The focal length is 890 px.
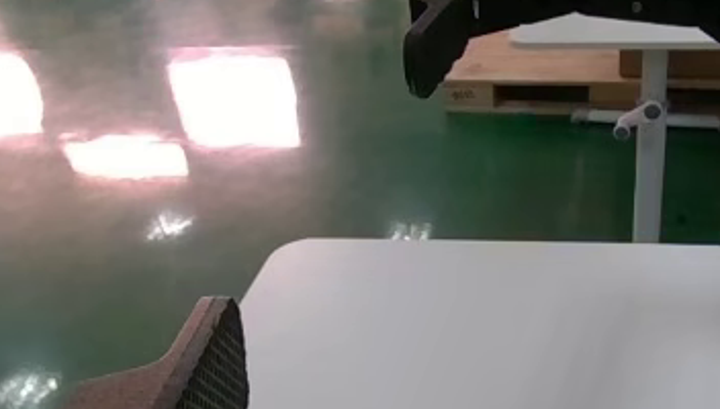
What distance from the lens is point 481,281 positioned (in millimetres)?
945

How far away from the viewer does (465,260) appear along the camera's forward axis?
98.1 centimetres

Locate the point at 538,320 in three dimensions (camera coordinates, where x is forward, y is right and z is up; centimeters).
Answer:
(88.6, 18.3, -11.8)

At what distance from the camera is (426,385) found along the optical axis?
2.666 feet

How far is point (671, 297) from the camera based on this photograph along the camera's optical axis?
898 millimetres

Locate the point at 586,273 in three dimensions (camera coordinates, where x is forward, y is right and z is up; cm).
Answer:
(94.5, 24.6, -7.4)

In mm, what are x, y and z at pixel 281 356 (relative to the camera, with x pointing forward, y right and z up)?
(855, -73, -146)

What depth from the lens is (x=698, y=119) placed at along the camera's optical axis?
2229mm

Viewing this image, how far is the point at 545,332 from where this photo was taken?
2.853 ft

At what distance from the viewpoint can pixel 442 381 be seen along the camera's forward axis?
816 millimetres

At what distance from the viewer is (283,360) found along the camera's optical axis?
850mm

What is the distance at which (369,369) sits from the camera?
835 mm
